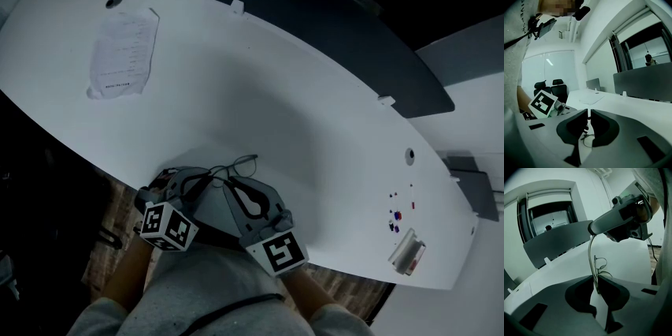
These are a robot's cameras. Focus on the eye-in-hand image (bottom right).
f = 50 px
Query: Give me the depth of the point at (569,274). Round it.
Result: I'd estimate 21 centimetres.
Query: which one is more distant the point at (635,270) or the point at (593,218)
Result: I think the point at (593,218).
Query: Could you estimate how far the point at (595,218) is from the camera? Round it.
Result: The camera is 77 centimetres from the point at (595,218).
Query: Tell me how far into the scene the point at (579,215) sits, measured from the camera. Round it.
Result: The depth is 74 centimetres.
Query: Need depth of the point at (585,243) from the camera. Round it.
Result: That's 59 centimetres.
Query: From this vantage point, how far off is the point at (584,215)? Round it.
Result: I'd estimate 67 centimetres.
